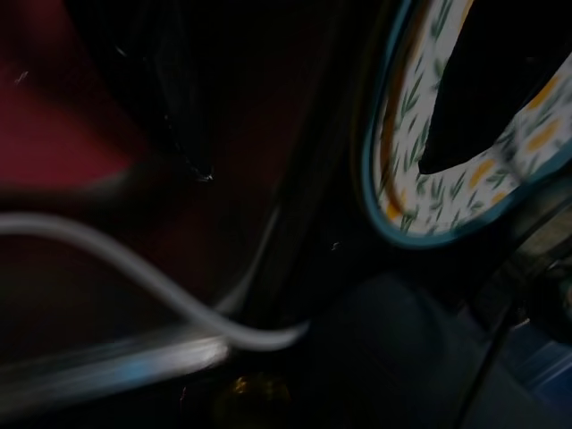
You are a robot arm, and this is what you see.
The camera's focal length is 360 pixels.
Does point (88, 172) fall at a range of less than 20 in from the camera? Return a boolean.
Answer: true
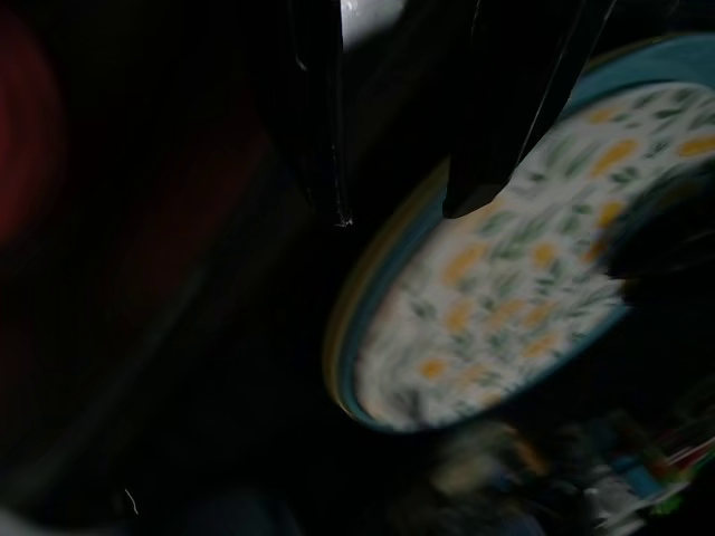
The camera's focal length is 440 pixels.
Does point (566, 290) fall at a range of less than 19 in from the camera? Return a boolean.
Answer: true
